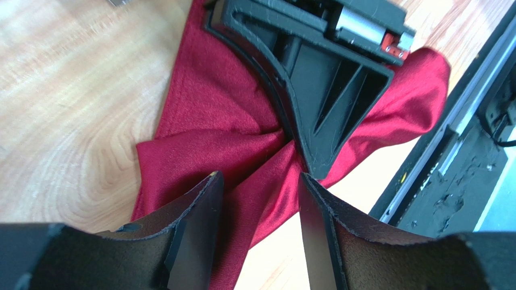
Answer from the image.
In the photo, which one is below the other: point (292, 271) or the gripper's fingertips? point (292, 271)
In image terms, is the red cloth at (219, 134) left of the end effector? yes
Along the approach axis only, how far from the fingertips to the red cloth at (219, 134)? approximately 29 millimetres
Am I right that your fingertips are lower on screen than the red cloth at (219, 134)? yes
